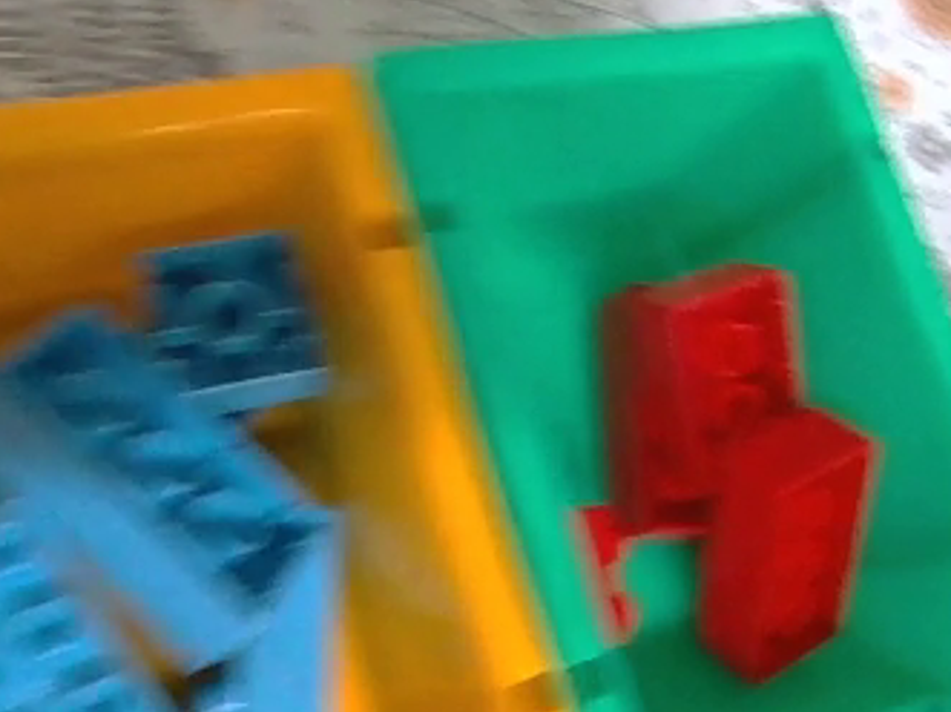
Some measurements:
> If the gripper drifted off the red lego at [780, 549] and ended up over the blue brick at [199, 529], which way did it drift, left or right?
Left.
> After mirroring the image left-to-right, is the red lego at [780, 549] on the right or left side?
Left.
